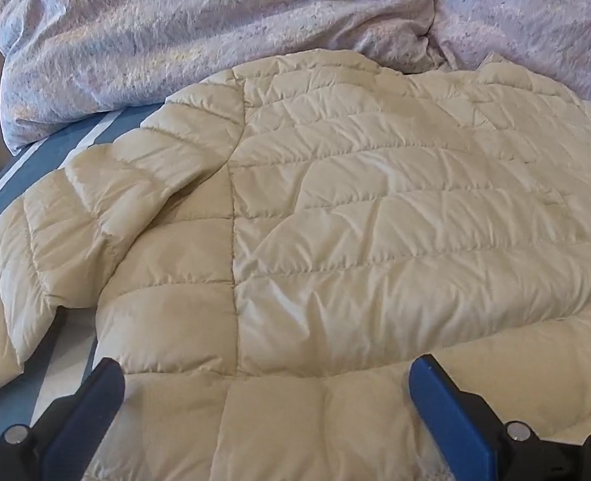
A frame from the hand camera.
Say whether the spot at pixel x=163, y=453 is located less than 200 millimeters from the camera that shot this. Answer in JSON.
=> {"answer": true}
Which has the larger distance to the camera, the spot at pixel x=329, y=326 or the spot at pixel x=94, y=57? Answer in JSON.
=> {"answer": "spot at pixel x=94, y=57"}
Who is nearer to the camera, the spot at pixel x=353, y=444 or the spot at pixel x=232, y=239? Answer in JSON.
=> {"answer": "spot at pixel x=353, y=444"}
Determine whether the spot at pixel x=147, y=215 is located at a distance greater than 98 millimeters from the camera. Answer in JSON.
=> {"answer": true}
